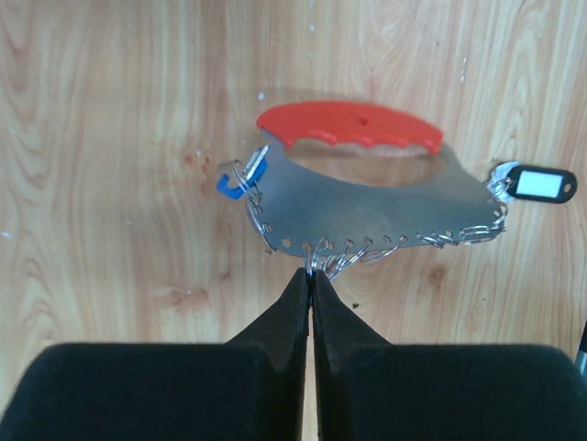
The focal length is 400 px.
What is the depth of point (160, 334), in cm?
27.1
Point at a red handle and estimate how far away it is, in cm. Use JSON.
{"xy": [330, 121], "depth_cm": 22.4}
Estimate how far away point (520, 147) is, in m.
0.246
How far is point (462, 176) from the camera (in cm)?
24.7
